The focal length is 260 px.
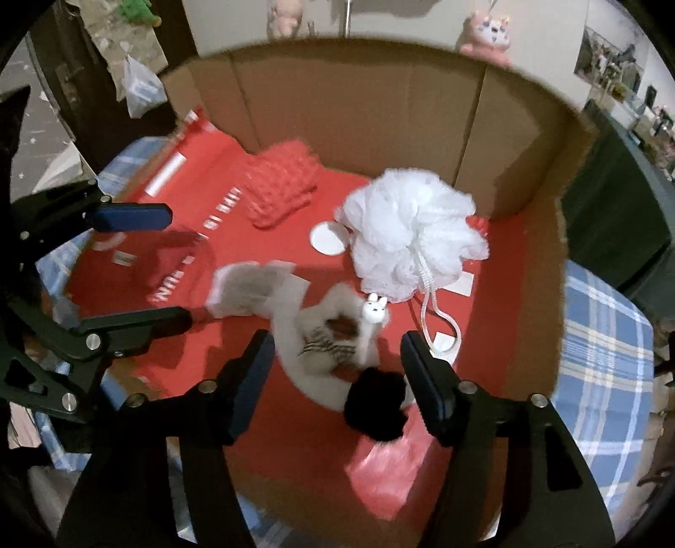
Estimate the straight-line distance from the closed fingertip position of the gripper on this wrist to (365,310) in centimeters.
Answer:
4.3

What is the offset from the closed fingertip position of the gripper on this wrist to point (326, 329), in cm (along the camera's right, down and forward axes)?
(-0.7, 0.2, 3.6)

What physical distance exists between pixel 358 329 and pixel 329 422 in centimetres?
6.4

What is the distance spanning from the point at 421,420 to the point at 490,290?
4.31 inches

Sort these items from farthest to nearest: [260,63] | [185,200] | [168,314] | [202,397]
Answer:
[185,200] > [260,63] > [168,314] > [202,397]

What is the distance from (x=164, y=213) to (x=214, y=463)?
138 mm

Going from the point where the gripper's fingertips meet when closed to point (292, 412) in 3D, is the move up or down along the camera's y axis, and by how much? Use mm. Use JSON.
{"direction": "down", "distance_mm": 58}

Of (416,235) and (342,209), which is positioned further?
(342,209)

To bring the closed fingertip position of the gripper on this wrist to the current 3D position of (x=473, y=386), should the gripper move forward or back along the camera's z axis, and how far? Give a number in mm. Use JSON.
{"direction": "back", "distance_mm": 56}

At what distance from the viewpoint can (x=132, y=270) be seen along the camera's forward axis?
0.200 meters

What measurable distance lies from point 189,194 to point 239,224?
0.075 m

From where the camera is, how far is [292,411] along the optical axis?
0.151m

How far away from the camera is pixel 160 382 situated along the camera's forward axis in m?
0.154

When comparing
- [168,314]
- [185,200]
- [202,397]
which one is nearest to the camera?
[202,397]

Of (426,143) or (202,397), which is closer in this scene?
(202,397)

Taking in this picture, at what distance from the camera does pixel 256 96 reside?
201 millimetres

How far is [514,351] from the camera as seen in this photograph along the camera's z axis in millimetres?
131

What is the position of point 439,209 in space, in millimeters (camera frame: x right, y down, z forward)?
(62, -35, 143)

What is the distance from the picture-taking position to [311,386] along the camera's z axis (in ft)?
0.521

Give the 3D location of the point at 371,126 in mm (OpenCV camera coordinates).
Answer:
(29, -116, 189)

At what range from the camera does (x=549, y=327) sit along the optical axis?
0.103 metres

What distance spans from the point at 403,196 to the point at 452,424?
0.409 ft

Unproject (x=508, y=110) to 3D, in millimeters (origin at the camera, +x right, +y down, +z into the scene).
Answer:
(115, -105, 120)

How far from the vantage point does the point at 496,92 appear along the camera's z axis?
0.114 meters

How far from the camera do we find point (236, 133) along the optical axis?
0.837ft

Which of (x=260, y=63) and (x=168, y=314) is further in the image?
(x=260, y=63)

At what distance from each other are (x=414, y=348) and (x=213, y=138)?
297 mm
